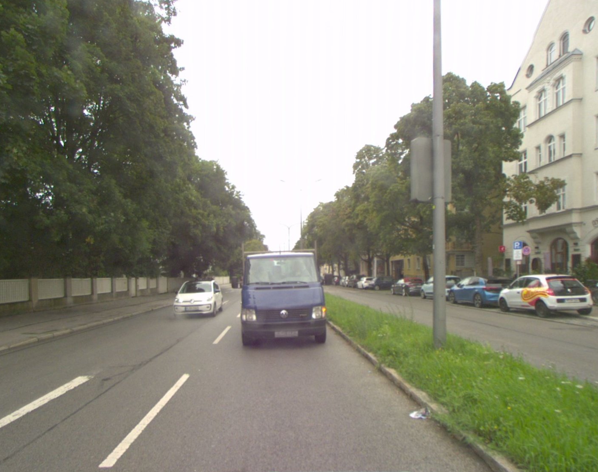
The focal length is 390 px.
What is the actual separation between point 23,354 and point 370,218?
34.4 m

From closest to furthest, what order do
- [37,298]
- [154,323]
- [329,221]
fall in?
[154,323]
[37,298]
[329,221]

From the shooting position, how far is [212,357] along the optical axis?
7.87m

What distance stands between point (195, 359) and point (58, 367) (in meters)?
2.68

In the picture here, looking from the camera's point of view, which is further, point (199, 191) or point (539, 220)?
point (199, 191)

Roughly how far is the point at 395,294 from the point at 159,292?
66.8 feet

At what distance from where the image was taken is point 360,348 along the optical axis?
756cm

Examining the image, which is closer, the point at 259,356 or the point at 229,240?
the point at 259,356

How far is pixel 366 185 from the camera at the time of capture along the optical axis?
1703 inches

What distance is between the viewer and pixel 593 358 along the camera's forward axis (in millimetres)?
8035

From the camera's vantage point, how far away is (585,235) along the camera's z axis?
26.0 metres

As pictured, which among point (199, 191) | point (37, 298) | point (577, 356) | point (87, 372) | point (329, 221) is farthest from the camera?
point (329, 221)

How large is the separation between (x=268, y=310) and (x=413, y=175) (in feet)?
12.4

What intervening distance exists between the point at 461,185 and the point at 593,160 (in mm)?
7348

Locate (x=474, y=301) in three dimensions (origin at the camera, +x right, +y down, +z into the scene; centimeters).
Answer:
(844, 328, 1936)

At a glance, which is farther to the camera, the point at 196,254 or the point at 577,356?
the point at 196,254

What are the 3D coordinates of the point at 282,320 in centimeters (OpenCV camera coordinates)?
(-39, 176, 785)

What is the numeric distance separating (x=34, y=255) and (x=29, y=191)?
654cm

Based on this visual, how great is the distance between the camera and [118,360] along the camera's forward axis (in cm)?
774

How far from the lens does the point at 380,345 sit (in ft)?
23.9

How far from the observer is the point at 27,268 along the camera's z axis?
621 inches

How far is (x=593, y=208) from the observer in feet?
83.1

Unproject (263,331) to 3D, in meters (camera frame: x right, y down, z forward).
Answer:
(-0.76, 1.97, 7.75)
